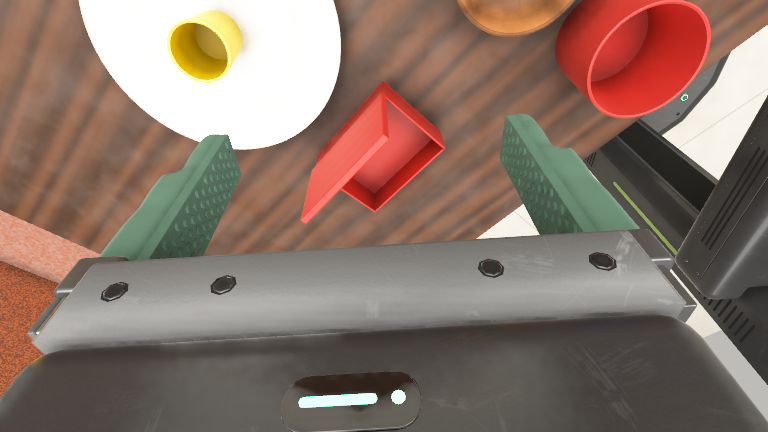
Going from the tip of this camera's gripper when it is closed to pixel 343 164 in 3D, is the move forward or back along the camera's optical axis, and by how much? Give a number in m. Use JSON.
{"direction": "forward", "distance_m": 0.224}

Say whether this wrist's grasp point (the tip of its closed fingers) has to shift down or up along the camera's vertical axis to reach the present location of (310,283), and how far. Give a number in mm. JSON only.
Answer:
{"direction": "down", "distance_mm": 42}

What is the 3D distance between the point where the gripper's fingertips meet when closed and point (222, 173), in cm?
5.8

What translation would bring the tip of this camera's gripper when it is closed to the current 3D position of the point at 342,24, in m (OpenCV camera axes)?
(-0.038, -0.177, 0.256)

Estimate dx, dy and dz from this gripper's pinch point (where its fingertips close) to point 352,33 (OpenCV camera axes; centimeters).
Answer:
(-2.8, -17.0, 26.2)

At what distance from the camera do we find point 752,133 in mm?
463

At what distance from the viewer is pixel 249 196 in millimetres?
554

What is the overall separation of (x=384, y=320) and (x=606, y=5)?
42.8 centimetres

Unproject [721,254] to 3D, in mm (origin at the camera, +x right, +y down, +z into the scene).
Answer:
(451, 51, 517)

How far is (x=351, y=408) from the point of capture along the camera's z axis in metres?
0.052

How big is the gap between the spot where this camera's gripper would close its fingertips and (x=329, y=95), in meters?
0.311

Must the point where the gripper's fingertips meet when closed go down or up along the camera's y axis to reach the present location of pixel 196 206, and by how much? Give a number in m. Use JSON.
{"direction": "down", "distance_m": 0.026}

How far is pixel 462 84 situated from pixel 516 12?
0.093 m

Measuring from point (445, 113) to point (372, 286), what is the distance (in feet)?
1.453

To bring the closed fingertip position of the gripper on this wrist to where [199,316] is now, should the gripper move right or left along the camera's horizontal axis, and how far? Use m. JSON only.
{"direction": "left", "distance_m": 0.026}

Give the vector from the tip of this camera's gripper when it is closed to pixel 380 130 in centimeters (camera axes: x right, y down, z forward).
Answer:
(0.3, -4.9, 19.1)

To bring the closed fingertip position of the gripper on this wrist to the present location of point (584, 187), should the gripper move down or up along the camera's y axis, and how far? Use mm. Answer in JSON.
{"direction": "down", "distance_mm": 21}

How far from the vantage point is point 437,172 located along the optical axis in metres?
0.537

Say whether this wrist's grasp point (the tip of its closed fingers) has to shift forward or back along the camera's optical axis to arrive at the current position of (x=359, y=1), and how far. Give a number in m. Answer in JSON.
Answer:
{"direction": "forward", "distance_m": 0.243}

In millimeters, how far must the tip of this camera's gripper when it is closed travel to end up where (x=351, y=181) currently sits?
366
